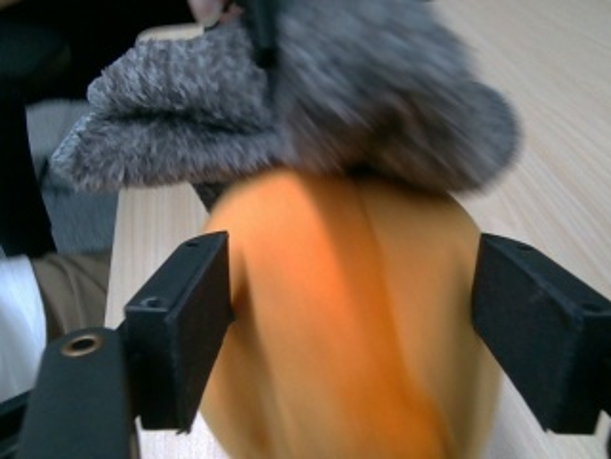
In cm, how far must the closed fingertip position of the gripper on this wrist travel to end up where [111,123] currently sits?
8.3

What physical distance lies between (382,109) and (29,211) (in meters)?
0.513

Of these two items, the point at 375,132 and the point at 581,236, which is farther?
the point at 581,236

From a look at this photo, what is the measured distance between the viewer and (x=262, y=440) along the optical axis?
0.091m

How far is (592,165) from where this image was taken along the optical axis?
0.312m

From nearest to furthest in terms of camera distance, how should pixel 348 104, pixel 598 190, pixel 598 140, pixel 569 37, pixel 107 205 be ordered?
pixel 348 104, pixel 598 190, pixel 598 140, pixel 569 37, pixel 107 205

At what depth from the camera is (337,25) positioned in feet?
0.311

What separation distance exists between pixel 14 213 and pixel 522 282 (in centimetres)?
54.5

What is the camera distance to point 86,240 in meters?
1.165

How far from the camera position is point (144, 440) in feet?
0.633

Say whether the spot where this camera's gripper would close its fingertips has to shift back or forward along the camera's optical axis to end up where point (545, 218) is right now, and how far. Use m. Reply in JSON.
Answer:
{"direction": "forward", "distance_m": 0.165}

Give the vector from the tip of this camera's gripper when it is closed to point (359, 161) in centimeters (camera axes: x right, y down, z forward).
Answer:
(0.5, -2.5, 0.2)

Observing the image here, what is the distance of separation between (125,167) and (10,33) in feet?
1.108

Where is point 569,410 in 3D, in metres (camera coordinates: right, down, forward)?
(0.045, 0.031, 0.070)

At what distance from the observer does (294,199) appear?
0.118 metres

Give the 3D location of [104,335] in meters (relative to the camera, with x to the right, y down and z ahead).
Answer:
(-0.032, 0.017, 0.066)

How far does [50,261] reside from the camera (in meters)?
0.373

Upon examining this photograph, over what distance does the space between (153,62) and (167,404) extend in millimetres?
97

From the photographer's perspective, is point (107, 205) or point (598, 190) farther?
point (107, 205)

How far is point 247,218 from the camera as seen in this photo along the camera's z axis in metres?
0.119

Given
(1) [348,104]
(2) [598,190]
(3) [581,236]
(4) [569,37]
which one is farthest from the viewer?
(4) [569,37]

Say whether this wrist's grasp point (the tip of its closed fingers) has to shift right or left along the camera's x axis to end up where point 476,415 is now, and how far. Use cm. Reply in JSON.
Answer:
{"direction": "right", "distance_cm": 2.8}

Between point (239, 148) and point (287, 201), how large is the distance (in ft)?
0.072

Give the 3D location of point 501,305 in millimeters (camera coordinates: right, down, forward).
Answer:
(41, 16, 86)

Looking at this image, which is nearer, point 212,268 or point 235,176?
point 212,268

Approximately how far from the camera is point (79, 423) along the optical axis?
5.0 centimetres

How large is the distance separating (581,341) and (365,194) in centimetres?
5.5
